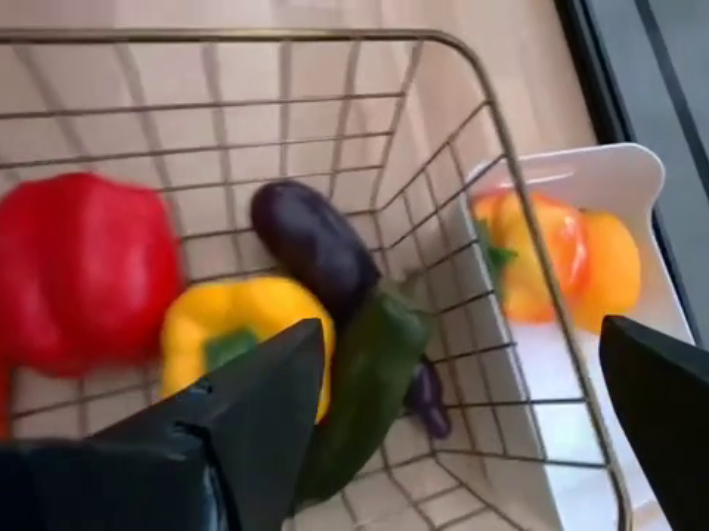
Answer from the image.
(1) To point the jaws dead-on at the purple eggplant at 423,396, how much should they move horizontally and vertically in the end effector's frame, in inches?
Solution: Go 0.2 inches left and 3.8 inches down.
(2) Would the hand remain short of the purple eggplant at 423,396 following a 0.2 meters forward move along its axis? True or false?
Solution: false
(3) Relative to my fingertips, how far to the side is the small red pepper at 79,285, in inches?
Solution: Roughly 5.5 inches left.
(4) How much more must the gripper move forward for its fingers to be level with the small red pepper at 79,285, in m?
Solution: It's 0.075 meters.
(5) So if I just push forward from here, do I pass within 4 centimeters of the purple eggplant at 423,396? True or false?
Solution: false
